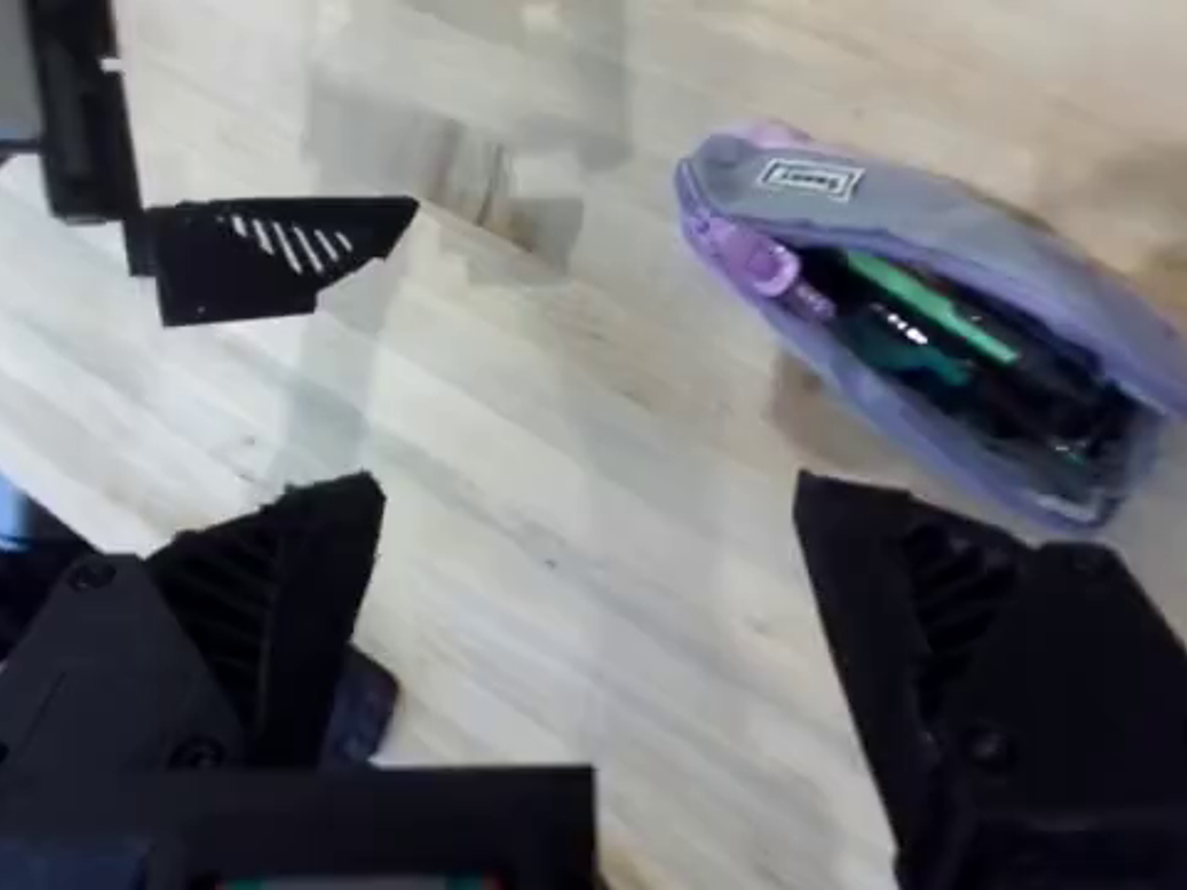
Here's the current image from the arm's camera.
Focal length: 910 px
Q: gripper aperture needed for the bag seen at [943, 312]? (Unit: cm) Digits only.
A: 9.3
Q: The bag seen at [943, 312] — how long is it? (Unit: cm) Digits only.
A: 22.4
